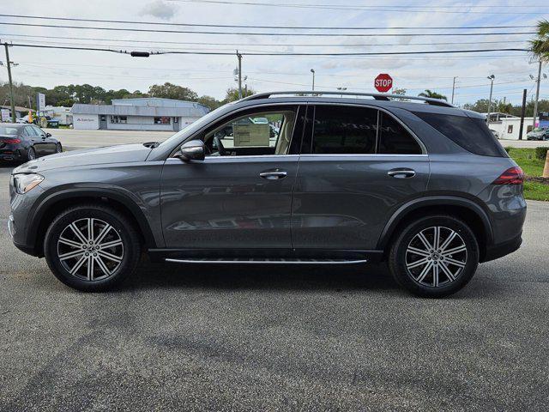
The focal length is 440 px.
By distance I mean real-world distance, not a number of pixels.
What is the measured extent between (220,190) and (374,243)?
4.88 ft

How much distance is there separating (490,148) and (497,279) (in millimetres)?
1530

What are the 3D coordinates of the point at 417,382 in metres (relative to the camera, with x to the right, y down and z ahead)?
(0.90, 1.11, 2.80)

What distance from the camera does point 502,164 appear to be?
13.4 feet

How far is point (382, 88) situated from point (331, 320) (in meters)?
14.3

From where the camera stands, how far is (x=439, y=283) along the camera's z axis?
4184 mm

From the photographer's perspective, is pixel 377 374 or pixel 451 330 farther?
pixel 451 330

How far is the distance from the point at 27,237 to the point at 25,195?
1.24 ft

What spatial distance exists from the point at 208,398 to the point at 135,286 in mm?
2031

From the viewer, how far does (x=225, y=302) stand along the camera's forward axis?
3979 millimetres

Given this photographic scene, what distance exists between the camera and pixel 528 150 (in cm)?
2606

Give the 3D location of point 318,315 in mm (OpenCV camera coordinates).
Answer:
(373, 923, 3746)

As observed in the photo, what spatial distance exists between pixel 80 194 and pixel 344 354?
261 centimetres

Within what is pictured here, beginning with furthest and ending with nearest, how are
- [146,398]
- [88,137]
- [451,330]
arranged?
[88,137] → [451,330] → [146,398]

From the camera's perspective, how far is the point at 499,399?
263 cm

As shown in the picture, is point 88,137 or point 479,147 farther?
point 88,137

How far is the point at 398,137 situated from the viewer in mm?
4109

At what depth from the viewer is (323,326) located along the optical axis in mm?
3537

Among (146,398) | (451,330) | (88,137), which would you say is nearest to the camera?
(146,398)

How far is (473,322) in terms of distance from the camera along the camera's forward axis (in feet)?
12.1

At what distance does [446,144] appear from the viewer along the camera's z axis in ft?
13.4

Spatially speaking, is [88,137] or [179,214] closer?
[179,214]

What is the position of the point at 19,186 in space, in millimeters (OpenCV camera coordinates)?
(-2329, -176, 4051)
